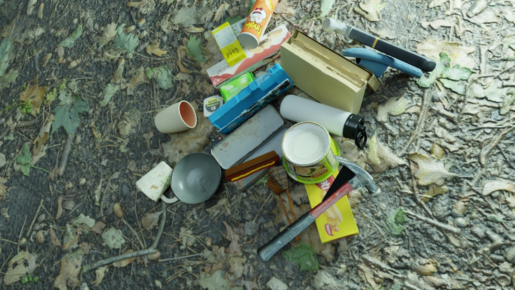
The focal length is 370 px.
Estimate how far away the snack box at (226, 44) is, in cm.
111.5
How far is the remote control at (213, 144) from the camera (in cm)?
106.5
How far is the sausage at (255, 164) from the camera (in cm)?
97.2
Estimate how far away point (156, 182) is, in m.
1.026
